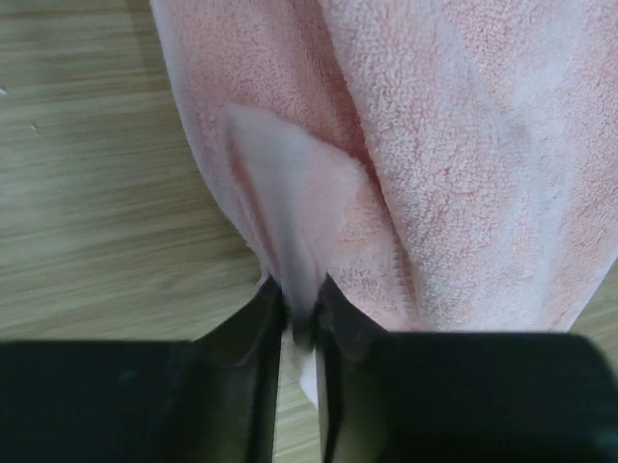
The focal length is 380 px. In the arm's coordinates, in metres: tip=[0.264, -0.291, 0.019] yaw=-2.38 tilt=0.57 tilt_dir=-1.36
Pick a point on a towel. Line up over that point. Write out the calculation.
Towel: at (417, 149)
Going straight down, the gripper lands at: (301, 280)
Gap right in the image ~ 0.042 m
Gap up in the image ~ 0.050 m
Image right, in the arm's axes = (cos(yaw), sin(yaw)) = (cos(-2.38), sin(-2.38)) = (-0.724, -0.690)
Image up, in the arm's axes = (-sin(yaw), cos(yaw)) = (0.690, -0.724)
Move = gap right * image right + gap up * image up = 0.042 * (-0.724, -0.690) + 0.050 * (0.690, -0.724) = (0.004, -0.065) m
Target = tip + move = (0.264, -0.291) + (0.004, -0.065) = (0.268, -0.356) m
Distance to move = sqrt(0.004**2 + (-0.065)**2) = 0.065 m
Lined up before moving (within 0.02 m)? 0.065 >= 0.02, so no
